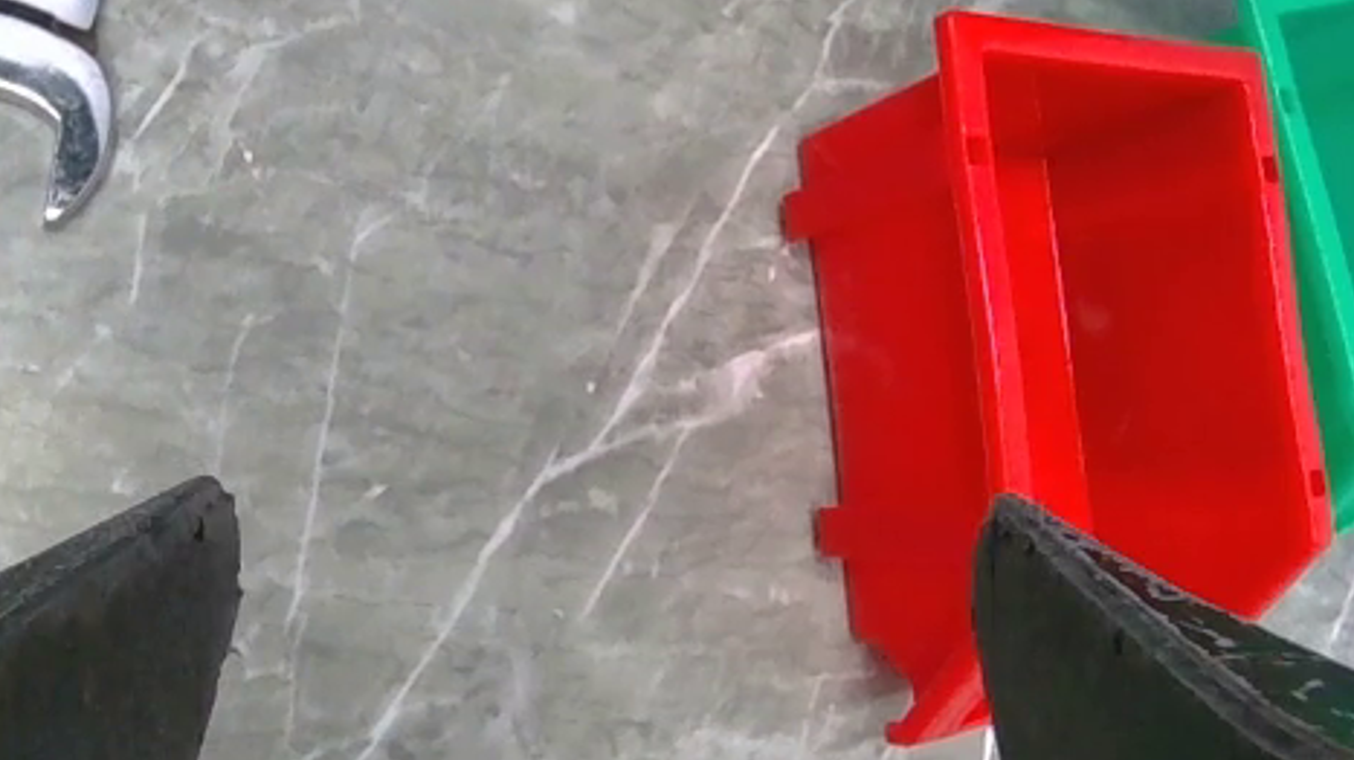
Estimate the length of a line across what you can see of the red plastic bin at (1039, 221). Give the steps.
Real size: about 12.9 cm
Opposite edges: (831, 394), (1296, 323)
Size in the image = sqrt((1296 - 831)^2 + (394 - 323)^2) = 470 px
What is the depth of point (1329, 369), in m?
0.36
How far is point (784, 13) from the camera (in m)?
0.37
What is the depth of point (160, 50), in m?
0.28
